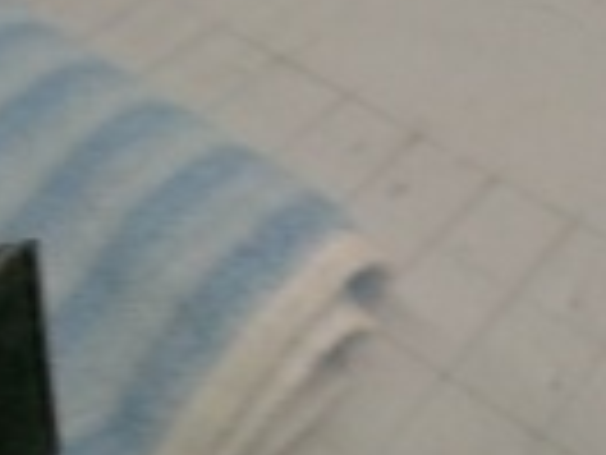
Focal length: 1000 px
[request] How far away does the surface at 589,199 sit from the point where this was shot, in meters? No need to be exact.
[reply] 0.20 meters
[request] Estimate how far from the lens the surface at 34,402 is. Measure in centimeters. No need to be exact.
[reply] 10 centimeters
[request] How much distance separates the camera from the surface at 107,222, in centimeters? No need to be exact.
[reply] 18 centimeters
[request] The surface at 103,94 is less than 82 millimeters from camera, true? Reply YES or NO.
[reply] NO
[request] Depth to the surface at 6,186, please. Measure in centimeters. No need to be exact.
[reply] 19 centimeters
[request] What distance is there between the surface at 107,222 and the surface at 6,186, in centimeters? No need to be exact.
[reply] 2 centimeters
